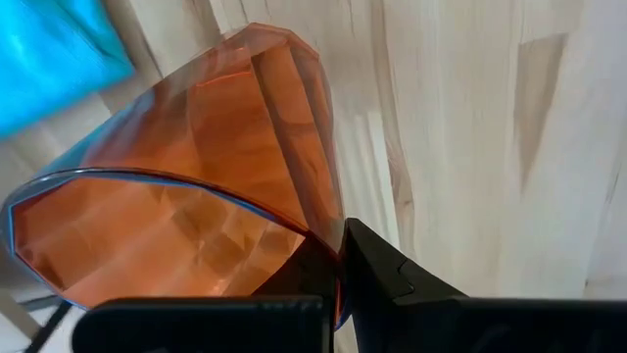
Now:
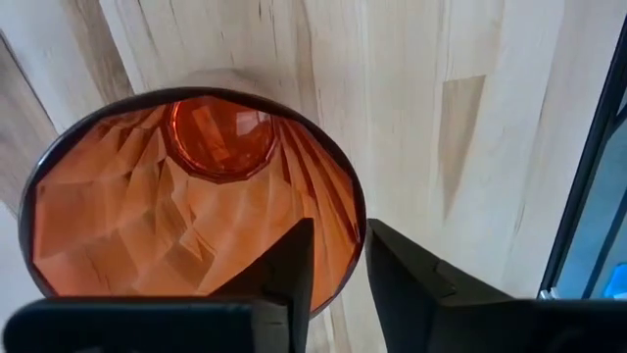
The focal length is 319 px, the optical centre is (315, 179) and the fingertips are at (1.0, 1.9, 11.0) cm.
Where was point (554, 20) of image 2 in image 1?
out of view
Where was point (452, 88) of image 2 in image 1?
[528, 50]
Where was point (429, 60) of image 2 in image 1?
[503, 23]
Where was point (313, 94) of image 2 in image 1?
[388, 72]
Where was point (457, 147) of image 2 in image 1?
[534, 112]
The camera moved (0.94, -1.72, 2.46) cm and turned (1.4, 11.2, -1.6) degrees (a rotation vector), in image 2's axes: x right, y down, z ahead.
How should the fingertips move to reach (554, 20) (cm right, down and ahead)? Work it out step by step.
In image 1: out of view, so can't triangulate
Depth ≈ 21.5 cm
Right of the camera ≈ 16.3 cm
Down from the camera ≈ -10.9 cm
Offset = (right, down, depth) - fingertips = (16.3, -10.9, 21.5) - (1.0, 1.9, 11.0) = (15.3, -12.8, 10.5) cm
Is that point where the fingertips would close? no
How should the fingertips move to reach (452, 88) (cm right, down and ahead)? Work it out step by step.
In image 1: (528, 50)
Lens distortion: small, but the parallax is too slight for a reliable depth
Depth ≈ 22.6 cm
Right of the camera = (x - centre x) × depth / focal length = (452 - 315) × 22.6 / 319 = 9.7 cm
Down from the camera = (y - centre y) × depth / focal length = (88 - 179) × 22.6 / 319 = -6.4 cm
Offset = (right, down, depth) - fingertips = (9.7, -6.4, 22.6) - (1.0, 1.9, 11.0) = (8.7, -8.3, 11.6) cm
Is that point where the fingertips would close? no
